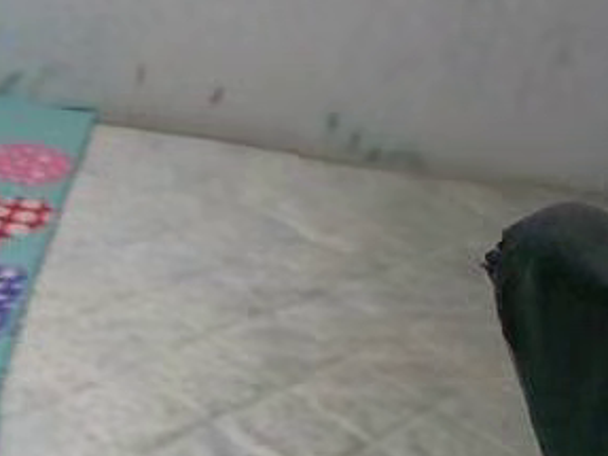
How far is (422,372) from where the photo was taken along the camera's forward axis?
2.918 ft

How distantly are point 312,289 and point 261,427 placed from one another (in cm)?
26.1

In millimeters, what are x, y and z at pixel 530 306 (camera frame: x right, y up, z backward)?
(24, -9, -100)

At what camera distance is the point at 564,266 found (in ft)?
0.303

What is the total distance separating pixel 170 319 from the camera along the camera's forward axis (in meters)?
0.865

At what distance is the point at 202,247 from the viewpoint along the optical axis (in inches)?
39.83

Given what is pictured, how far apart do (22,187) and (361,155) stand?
0.572 meters

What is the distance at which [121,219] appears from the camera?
1023 mm

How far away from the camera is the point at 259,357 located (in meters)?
0.843

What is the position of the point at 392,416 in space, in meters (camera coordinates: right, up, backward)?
(0.078, -0.172, -0.813)

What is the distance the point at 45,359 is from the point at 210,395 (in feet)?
0.501

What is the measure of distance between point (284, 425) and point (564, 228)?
68.6 cm

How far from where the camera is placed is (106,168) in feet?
3.752

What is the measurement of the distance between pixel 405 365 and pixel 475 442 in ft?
0.361

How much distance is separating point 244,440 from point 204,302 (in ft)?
0.693

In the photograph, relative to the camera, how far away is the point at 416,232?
1188 mm

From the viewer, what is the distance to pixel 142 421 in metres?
0.720

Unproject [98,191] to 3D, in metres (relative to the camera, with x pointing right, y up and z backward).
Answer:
(-0.263, 0.045, -1.079)
